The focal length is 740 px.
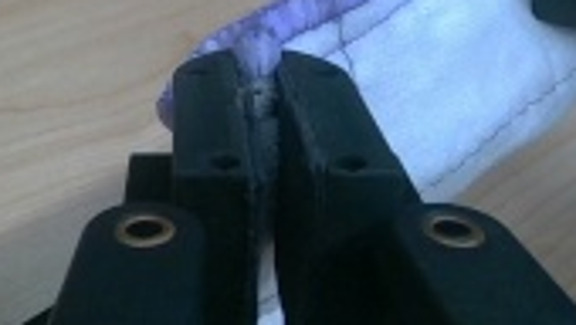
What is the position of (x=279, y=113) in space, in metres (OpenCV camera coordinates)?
(-0.001, -0.007, 0.096)

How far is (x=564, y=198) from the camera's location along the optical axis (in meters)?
0.304

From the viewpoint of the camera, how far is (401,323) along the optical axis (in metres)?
0.074

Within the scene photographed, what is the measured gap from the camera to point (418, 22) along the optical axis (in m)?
0.127

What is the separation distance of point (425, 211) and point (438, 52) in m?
0.059

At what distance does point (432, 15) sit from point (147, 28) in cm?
18.0

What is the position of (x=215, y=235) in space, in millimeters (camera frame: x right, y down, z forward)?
(-8, 8, 79)

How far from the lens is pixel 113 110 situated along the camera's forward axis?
0.837 feet

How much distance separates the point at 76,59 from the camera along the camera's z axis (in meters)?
0.265

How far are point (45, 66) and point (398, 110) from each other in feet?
0.576

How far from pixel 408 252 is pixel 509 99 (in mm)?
96

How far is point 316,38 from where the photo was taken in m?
0.109

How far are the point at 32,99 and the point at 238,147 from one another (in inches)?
7.24

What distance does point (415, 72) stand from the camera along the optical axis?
0.406 feet

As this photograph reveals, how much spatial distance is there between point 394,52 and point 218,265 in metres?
0.056

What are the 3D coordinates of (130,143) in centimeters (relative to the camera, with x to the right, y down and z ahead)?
(-5.4, -0.6, 24.8)

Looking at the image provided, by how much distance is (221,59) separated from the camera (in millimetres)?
100

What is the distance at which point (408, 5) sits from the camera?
0.125 metres
